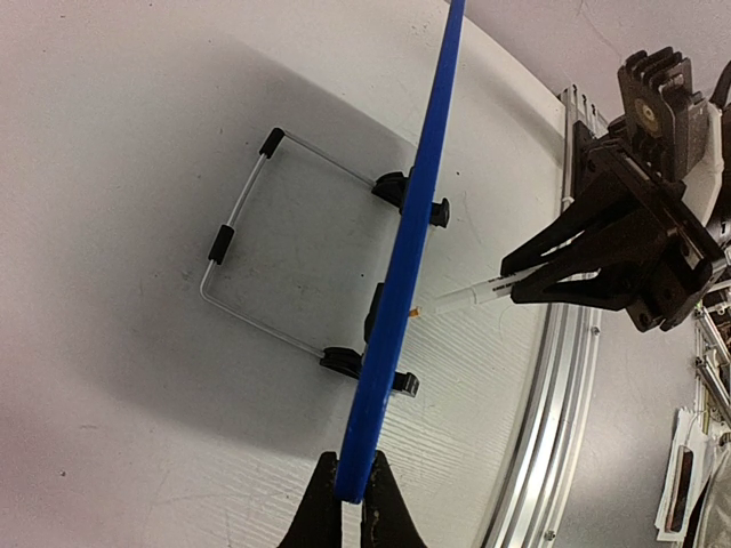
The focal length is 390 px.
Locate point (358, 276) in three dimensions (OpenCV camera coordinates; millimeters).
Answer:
(2, 8, 302)

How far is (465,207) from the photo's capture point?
38.1cm

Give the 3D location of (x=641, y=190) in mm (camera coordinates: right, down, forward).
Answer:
(148, -40, 161)

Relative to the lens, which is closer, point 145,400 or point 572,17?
point 145,400

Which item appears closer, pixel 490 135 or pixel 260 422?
pixel 260 422

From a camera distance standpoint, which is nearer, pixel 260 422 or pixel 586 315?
pixel 260 422

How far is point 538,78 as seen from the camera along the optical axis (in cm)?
60.5

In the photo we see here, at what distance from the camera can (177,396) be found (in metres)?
0.220

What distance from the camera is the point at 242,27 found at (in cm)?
33.5

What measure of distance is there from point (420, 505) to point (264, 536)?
4.87 inches

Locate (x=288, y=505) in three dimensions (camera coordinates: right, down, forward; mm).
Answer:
(-45, 160, 225)

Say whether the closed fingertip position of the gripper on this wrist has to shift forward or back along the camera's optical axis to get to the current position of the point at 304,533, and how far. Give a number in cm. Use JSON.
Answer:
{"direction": "back", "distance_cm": 3.5}

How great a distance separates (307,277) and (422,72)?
0.306m

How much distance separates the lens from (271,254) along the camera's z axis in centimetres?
27.8

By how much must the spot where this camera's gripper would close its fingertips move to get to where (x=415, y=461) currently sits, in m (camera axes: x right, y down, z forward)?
(0.046, 0.099, 0.180)

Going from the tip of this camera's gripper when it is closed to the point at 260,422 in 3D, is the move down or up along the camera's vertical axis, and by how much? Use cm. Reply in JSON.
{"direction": "down", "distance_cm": 5.1}

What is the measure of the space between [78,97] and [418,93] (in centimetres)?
34.9

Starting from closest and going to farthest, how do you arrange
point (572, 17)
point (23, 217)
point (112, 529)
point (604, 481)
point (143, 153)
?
point (112, 529)
point (23, 217)
point (143, 153)
point (604, 481)
point (572, 17)

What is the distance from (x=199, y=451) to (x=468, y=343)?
0.236 meters

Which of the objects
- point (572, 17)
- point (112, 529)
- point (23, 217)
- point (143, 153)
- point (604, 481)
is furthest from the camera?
point (572, 17)

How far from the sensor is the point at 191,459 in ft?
0.691

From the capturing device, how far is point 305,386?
0.847 feet

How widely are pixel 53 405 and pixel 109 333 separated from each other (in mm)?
62

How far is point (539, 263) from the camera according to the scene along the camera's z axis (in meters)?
0.184

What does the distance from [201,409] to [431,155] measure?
0.706 ft

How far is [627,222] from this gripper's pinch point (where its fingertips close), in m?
0.164

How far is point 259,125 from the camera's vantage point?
307mm
